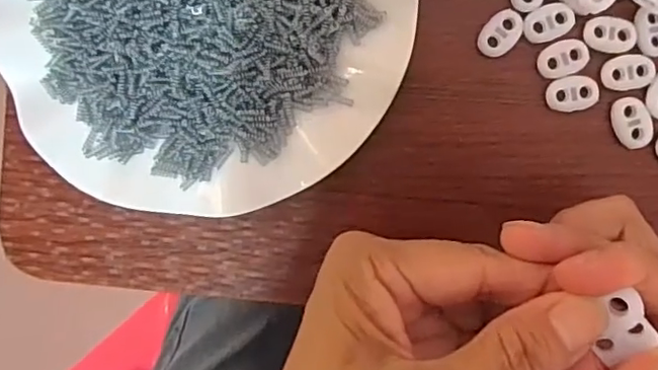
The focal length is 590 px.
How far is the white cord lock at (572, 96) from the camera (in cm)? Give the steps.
Endpoints: (545, 98), (599, 89)
Actual size ≈ 2.5 cm
Size in the image = √((599 − 545)² + (98 − 89)²) = 55 px
Distance = focal length × actual size ÷ size in the image = 590 × 2.5 ÷ 55 = 26.8 cm
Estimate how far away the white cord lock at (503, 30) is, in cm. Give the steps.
Endpoints: (519, 14), (481, 53)
Actual size ≈ 2.5 cm
Size in the image = √((519 − 481)² + (53 − 14)²) = 54 px
Distance = focal length × actual size ÷ size in the image = 590 × 2.5 ÷ 54 = 27.3 cm
